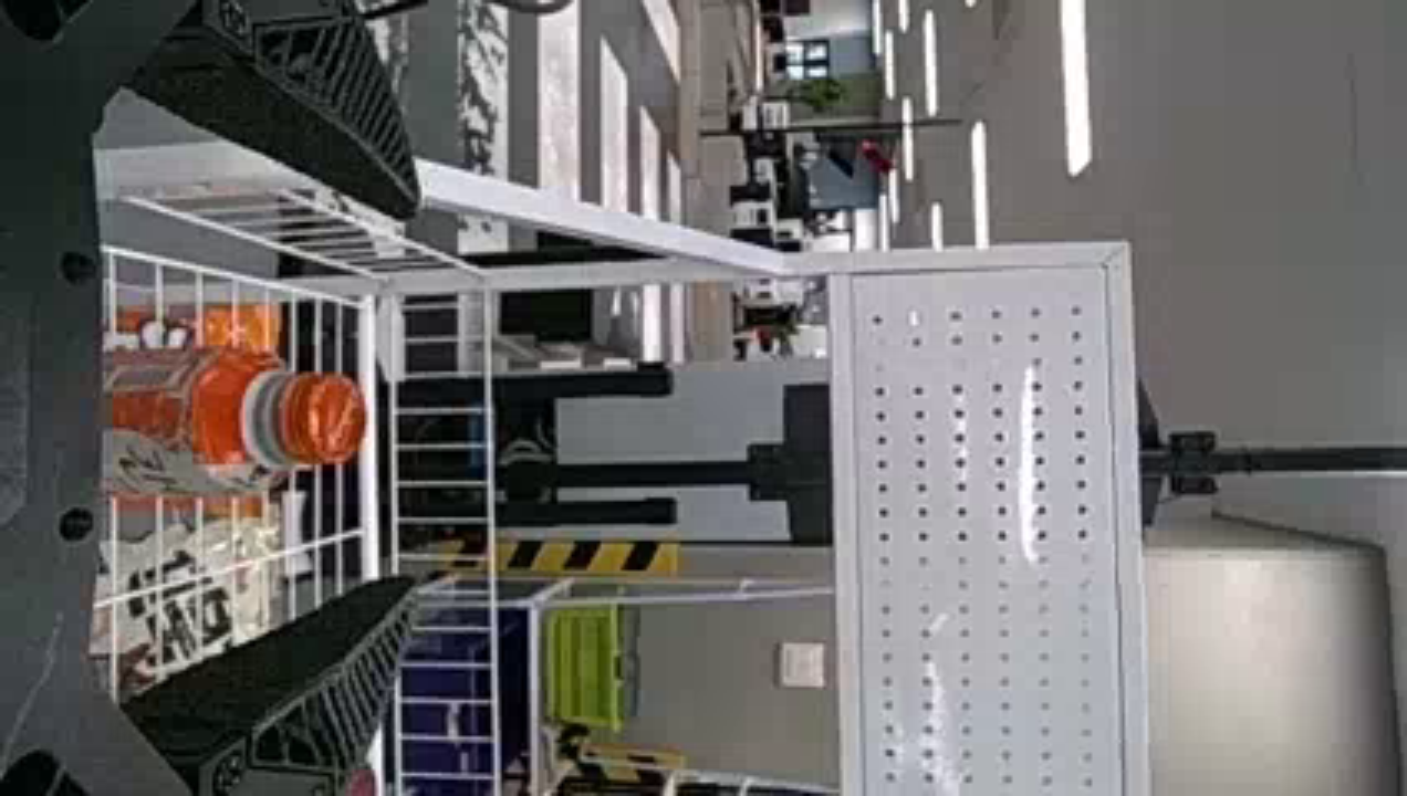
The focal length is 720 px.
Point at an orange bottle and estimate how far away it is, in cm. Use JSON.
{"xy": [220, 419], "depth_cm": 28.3}
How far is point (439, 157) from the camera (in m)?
2.489
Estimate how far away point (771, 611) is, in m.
2.141
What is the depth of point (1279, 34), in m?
2.319
